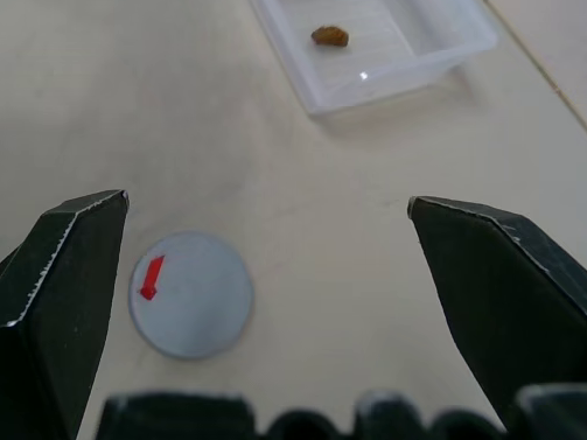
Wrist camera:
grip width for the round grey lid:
5 cm
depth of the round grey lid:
18 cm
